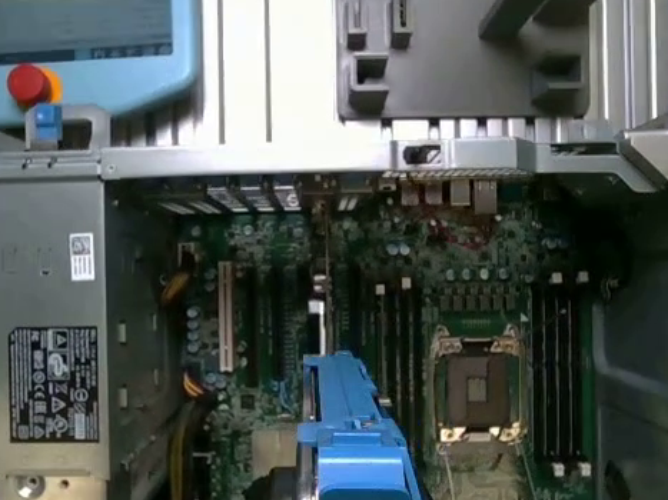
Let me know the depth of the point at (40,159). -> 11.7 in
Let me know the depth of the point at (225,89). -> 18.6 in
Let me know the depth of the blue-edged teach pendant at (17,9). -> 17.2 in
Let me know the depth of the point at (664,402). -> 14.2 in
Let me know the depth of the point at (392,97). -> 18.6 in
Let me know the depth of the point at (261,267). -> 17.7 in
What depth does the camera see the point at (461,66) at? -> 18.7 in
